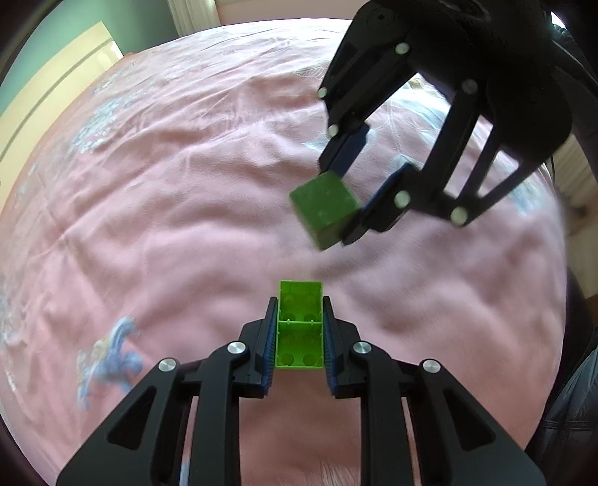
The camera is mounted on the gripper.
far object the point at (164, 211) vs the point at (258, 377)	the point at (164, 211)
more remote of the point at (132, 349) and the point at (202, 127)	the point at (202, 127)
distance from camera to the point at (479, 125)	197 mm
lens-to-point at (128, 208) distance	181 mm
